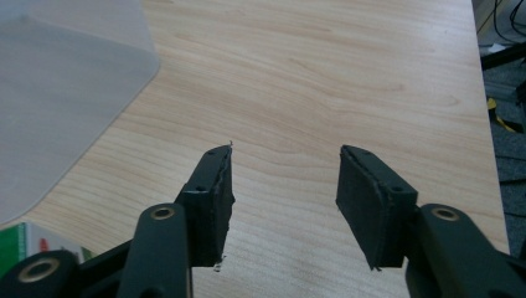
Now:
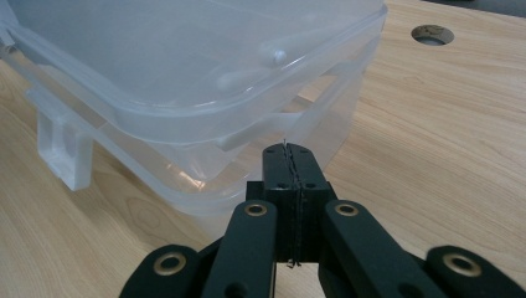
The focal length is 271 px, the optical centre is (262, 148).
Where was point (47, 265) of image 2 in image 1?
out of view
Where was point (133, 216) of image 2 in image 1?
out of view
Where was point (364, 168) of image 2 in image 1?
[170, 101]
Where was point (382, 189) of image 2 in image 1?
[187, 118]
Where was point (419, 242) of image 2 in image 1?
hidden
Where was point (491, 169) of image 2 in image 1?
[296, 81]
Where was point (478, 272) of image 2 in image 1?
on the gripper
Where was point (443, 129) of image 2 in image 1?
[257, 53]
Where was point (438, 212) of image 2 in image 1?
[241, 129]
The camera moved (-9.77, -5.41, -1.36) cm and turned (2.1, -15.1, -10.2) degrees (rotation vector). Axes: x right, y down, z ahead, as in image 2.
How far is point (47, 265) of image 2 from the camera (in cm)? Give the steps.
In image 1: out of view, so can't triangulate
Estimated depth ≈ 21.6 cm
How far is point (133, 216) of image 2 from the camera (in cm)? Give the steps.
In image 1: out of view, so can't triangulate
Estimated depth ≈ 23.4 cm
